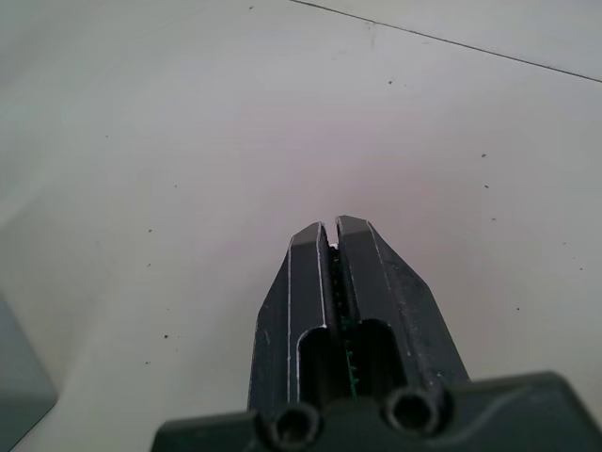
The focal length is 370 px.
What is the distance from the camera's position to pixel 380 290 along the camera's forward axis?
6.5 cm

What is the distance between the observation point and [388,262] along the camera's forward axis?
0.233 feet

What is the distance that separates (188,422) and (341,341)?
0.092 feet

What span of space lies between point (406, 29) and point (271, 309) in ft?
0.545

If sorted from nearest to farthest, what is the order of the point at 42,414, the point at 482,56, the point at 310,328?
the point at 310,328
the point at 42,414
the point at 482,56

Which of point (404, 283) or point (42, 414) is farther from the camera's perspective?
point (42, 414)

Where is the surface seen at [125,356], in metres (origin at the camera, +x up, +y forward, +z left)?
(-0.040, 0.109, 0.053)

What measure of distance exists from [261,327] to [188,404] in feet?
0.160

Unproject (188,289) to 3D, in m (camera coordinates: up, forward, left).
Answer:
(-0.021, 0.117, 0.037)

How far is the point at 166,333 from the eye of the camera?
0.110 metres

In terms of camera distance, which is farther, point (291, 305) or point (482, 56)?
point (482, 56)

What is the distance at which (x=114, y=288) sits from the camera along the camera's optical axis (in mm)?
123

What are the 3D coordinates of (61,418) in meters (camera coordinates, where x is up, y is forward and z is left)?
(-0.056, 0.103, 0.069)

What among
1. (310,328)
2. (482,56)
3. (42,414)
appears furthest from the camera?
(482,56)

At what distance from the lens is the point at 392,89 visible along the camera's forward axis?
0.510 feet

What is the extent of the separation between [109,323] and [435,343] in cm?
10.2

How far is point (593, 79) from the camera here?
14.7 cm

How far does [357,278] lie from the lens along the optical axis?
6.8 centimetres

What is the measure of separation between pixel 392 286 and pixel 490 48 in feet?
0.494

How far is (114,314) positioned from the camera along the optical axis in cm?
11.8

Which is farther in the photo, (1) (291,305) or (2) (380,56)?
(2) (380,56)

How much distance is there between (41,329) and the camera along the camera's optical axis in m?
0.119
